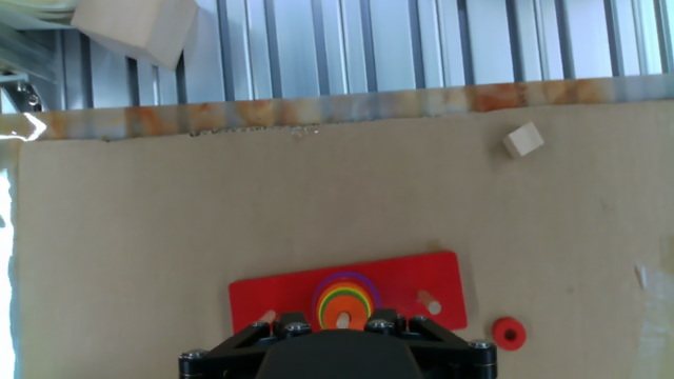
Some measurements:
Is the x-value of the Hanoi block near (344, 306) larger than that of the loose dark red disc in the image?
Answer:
No.
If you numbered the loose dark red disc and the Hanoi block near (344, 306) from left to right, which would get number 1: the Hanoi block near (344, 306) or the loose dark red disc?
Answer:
The Hanoi block.
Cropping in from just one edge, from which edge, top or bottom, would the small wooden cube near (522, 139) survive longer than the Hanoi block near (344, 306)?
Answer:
Bottom.
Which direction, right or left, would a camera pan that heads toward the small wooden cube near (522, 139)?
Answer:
Right.
